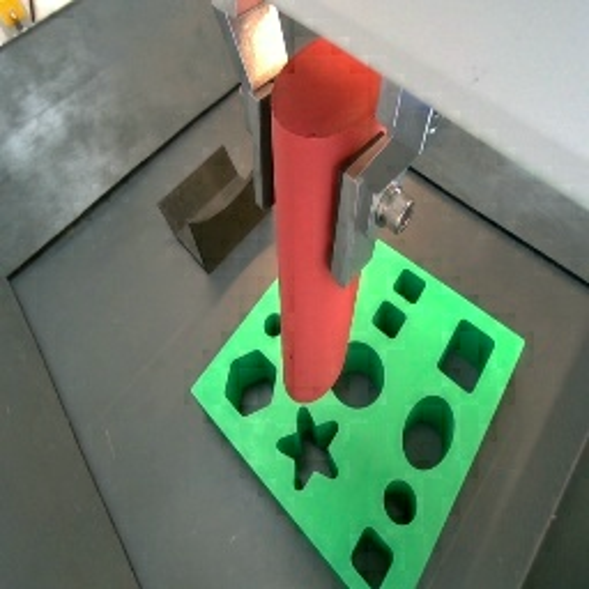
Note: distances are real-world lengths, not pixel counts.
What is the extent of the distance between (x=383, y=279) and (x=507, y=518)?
0.654ft

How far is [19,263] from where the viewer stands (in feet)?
1.72

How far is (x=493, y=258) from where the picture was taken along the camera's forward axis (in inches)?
17.20

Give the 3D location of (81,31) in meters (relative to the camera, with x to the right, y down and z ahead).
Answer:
(-0.323, -0.313, 0.559)

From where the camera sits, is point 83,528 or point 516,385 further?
point 516,385

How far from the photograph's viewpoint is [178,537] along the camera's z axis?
1.137ft

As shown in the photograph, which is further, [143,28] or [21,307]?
[143,28]

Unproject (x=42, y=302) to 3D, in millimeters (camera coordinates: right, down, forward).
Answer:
(-343, 6, 500)

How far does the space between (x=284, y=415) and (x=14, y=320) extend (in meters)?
0.39

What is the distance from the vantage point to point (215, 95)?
0.65 meters

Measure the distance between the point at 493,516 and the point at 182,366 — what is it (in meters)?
0.34

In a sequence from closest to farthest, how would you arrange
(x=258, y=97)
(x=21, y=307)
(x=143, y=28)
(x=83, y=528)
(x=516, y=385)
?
(x=258, y=97)
(x=83, y=528)
(x=516, y=385)
(x=21, y=307)
(x=143, y=28)

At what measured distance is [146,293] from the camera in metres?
0.48

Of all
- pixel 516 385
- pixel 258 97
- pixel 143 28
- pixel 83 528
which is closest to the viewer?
pixel 258 97

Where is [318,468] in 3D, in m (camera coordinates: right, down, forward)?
(0.030, 0.126, 0.354)

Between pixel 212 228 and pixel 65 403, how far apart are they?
9.26 inches

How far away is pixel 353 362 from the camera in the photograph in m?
0.38

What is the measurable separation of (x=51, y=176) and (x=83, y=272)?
132mm

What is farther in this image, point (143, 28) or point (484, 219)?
point (143, 28)

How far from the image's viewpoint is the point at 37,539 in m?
0.31

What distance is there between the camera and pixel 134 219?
0.55 metres

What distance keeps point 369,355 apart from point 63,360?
14.85 inches

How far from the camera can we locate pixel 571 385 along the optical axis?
1.181ft
